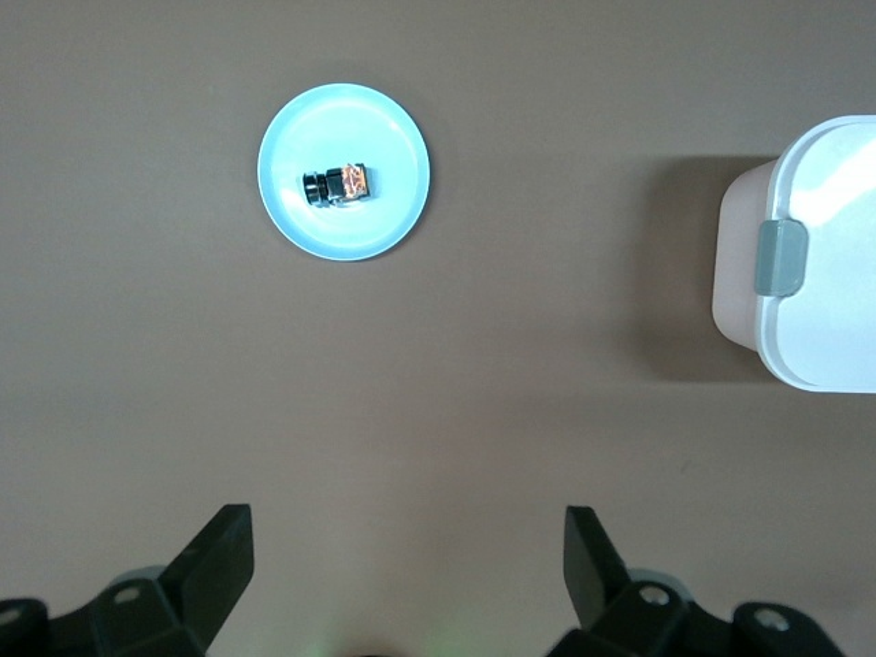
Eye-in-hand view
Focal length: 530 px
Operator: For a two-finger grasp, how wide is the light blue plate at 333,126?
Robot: approx. 185 mm
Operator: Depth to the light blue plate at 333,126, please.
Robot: approx. 573 mm
